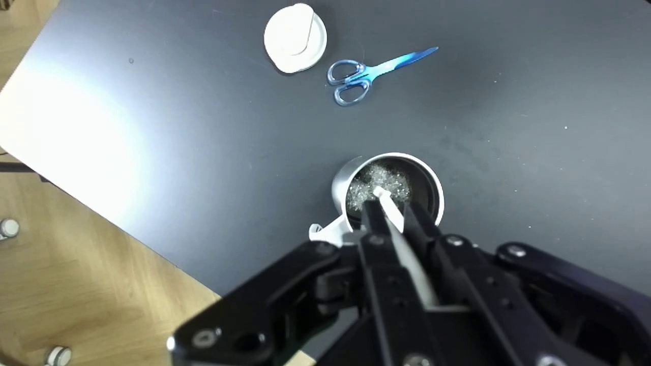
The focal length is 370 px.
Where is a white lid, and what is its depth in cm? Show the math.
Position in the image: (295, 31)
Opposite edges: (267, 52), (323, 24)
Size in the image = √((323 - 267)² + (52 - 24)²) = 63 px
Actual size ≈ 8.7 cm
Depth = focal length × actual size / size in the image = 370 × 8.7 / 63 = 51.1 cm
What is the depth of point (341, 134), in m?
0.538
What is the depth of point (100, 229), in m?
1.286
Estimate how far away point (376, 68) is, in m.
0.532
